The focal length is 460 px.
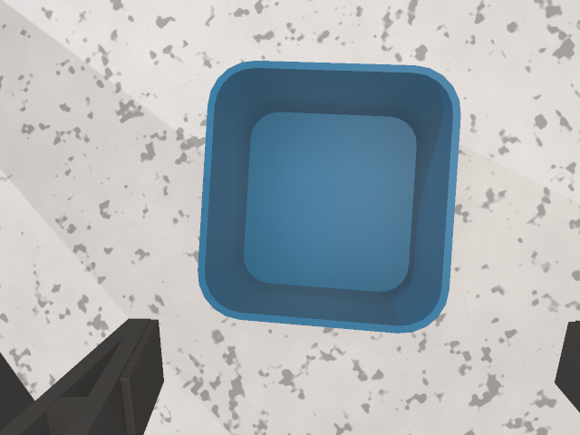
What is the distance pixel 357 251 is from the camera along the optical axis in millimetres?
271

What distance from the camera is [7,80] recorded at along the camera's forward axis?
0.29 meters

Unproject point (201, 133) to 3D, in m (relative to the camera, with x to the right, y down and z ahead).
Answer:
(-0.055, -0.052, 0.283)

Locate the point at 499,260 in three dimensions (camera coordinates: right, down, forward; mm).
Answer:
(122, 25, 266)

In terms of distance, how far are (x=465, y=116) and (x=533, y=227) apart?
0.07m

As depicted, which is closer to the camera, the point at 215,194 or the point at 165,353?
the point at 215,194

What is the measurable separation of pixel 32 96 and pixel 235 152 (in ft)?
0.51

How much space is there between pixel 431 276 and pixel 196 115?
17.0 cm

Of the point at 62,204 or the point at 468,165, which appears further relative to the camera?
the point at 62,204

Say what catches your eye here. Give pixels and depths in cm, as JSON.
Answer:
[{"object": "bin", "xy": [329, 194], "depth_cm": 27.2}]

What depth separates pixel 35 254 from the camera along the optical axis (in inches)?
11.58

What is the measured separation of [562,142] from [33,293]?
33.4 cm

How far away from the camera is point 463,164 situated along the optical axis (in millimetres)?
268

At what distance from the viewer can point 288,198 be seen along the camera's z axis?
10.81 inches

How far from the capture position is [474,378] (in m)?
0.27

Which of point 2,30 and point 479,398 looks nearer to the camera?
point 479,398

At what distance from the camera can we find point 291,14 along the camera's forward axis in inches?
10.90

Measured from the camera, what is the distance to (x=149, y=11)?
28.6 centimetres
